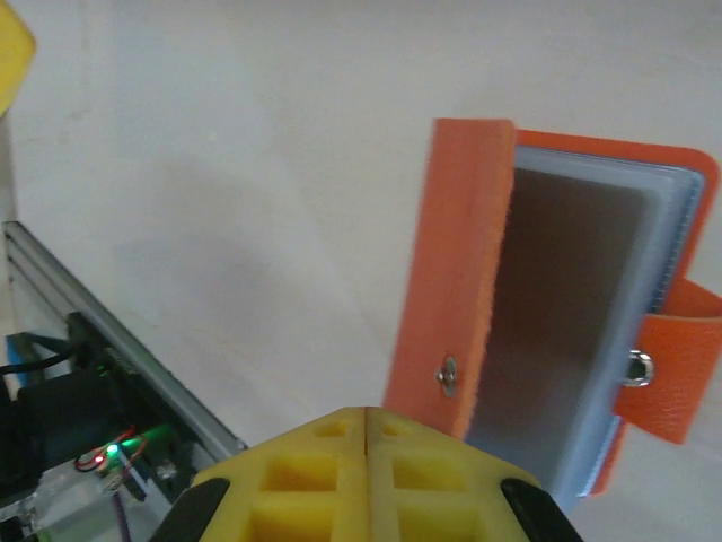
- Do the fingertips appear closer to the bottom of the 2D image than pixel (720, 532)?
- no
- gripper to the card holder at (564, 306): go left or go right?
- right
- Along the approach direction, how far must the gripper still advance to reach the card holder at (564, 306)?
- 34 mm
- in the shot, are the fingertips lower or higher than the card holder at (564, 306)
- lower
